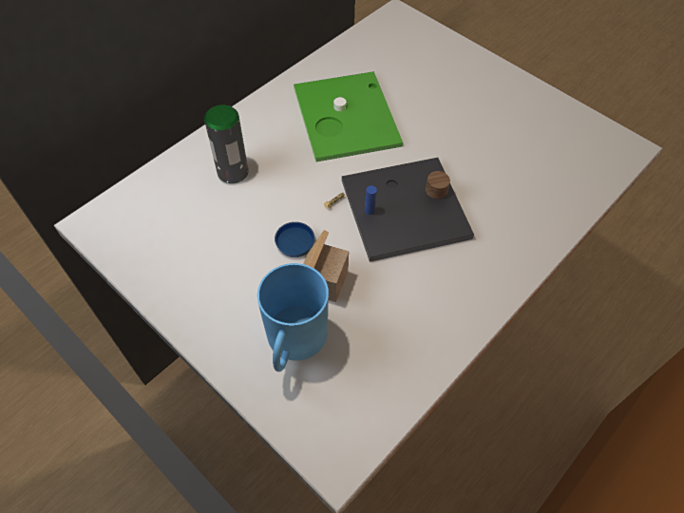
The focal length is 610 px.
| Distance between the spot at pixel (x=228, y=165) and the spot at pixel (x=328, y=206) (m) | 0.17 m |
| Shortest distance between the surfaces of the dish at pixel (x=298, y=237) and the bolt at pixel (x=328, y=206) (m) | 0.05 m |
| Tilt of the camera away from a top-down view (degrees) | 33° |
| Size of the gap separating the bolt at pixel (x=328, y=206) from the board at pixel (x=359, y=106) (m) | 0.08 m |
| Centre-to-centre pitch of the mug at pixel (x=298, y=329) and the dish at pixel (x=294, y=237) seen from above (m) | 0.16 m |
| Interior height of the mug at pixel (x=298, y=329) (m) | 0.11 m |
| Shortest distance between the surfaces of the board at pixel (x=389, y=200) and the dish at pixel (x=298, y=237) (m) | 0.07 m |
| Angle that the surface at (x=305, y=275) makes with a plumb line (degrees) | 1° |
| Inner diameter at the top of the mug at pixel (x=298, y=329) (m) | 0.09 m |
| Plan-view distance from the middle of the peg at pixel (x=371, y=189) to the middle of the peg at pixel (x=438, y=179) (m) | 0.12 m |
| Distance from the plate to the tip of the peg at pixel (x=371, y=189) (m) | 0.05 m |
